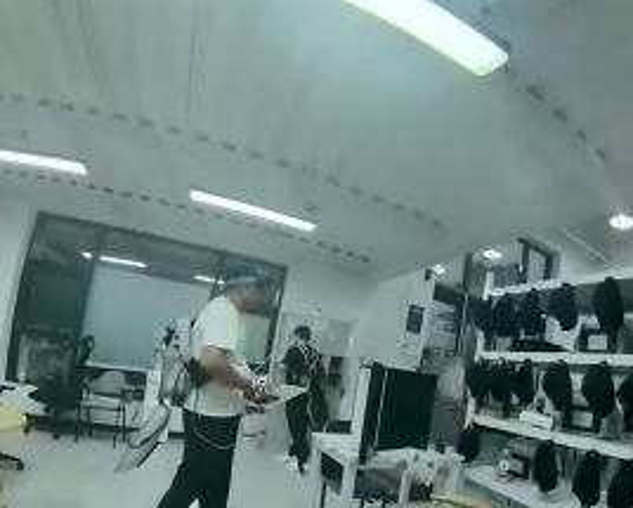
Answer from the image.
Does the gap between the lens and the spot at pixel (x=428, y=435) exceed 4 metres?
(A) No
(B) Yes
Answer:
A
What's the distance to the white top walking at pixel (x=216, y=407) from the camera position?
(A) 3.13 metres
(B) 1.71 metres
Answer:
B
Does the spot at pixel (x=256, y=72) appear deeper in the image than the spot at pixel (x=131, y=239)?
(A) Yes
(B) No
Answer:
B
What's the distance to the spot at pixel (x=260, y=461) from the camera position?
(A) 3.52 metres
(B) 2.19 metres
(C) 5.67 metres
Answer:
A
In this image, which is closer: the spot at pixel (x=544, y=365) or the spot at pixel (x=454, y=350)?
(A) the spot at pixel (x=544, y=365)
(B) the spot at pixel (x=454, y=350)
Answer:
A
How far is the spot at pixel (x=388, y=225) from where the picture was taken?
(A) 2.02 metres
(B) 1.00 metres
(C) 4.06 metres
Answer:
C
